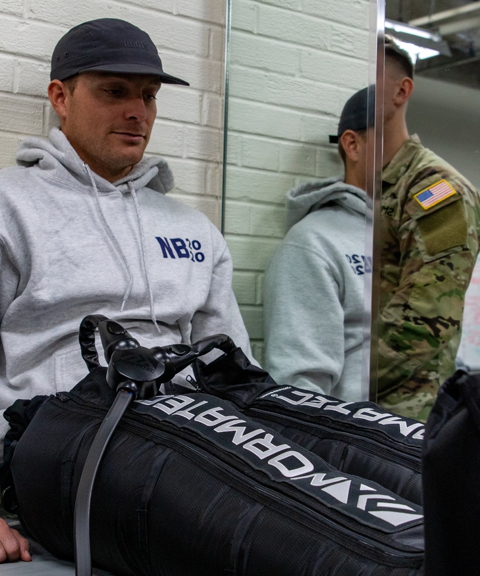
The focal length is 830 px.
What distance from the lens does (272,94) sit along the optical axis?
6.42 ft

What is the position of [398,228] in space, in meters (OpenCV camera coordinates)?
(0.32, -0.12, 1.70)

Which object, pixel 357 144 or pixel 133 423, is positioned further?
pixel 357 144

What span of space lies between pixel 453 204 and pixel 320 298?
35cm

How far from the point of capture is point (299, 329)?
1.84 metres

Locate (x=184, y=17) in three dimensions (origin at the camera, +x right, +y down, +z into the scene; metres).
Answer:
(-0.13, -0.63, 1.94)

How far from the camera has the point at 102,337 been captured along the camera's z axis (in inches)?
47.2

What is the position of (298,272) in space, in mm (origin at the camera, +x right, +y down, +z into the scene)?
(131, -34, 1863)

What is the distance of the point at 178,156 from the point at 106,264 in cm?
47

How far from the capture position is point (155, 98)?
5.83ft

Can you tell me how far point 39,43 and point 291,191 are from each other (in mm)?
643

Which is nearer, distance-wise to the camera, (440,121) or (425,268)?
(425,268)

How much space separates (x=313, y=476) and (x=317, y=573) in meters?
0.13

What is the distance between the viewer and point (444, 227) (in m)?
1.75

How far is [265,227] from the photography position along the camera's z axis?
1964 millimetres

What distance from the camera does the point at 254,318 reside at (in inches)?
77.1

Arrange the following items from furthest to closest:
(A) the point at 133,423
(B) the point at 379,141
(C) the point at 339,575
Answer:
1. (B) the point at 379,141
2. (A) the point at 133,423
3. (C) the point at 339,575

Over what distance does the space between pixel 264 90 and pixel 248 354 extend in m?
0.65

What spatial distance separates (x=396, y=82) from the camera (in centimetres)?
172

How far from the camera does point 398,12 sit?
1731mm

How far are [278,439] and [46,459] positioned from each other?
0.34 m

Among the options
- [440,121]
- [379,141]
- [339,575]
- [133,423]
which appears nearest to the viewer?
[339,575]

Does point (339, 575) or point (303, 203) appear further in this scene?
point (303, 203)
